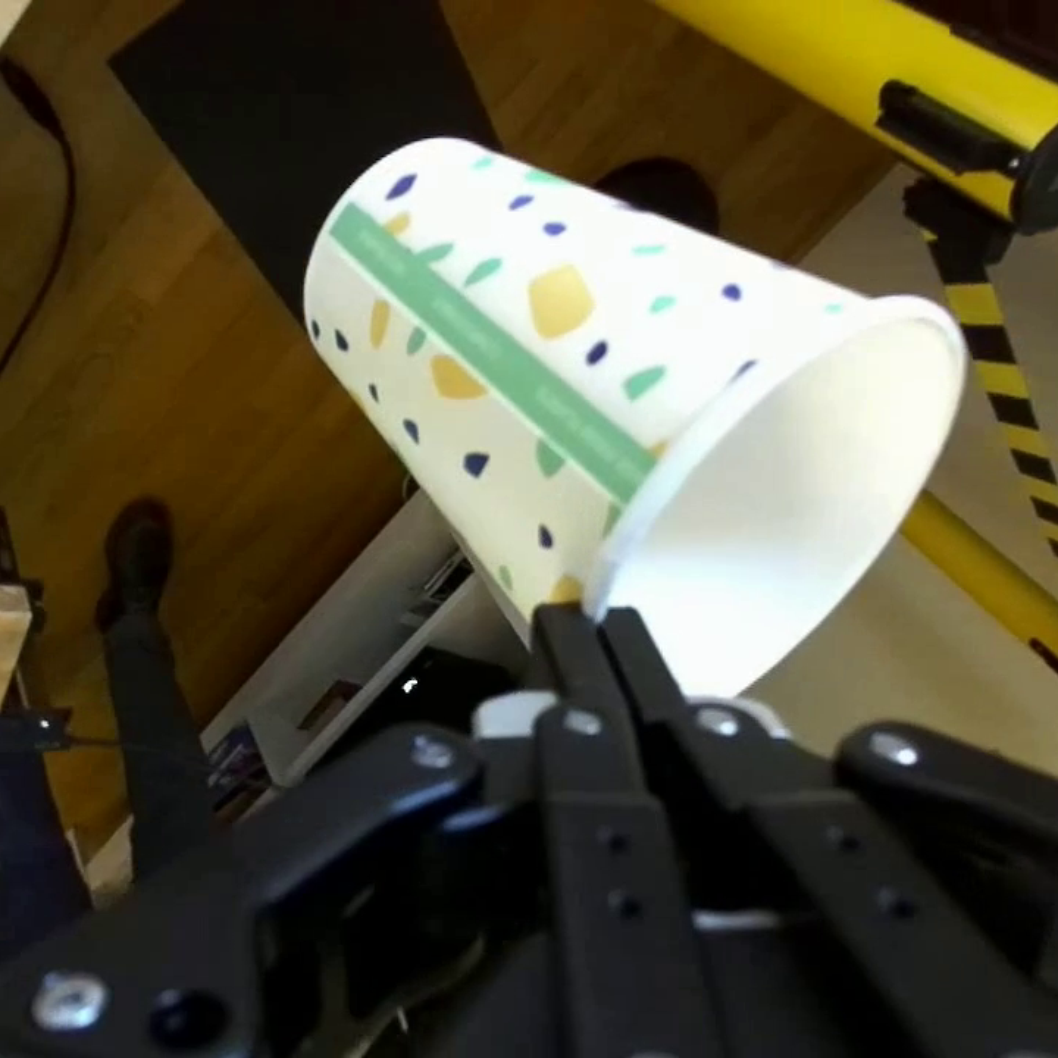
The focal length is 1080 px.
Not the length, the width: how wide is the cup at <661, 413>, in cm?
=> about 6.8 cm
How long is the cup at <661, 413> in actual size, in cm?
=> about 12.6 cm
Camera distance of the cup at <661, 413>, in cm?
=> about 15.1 cm
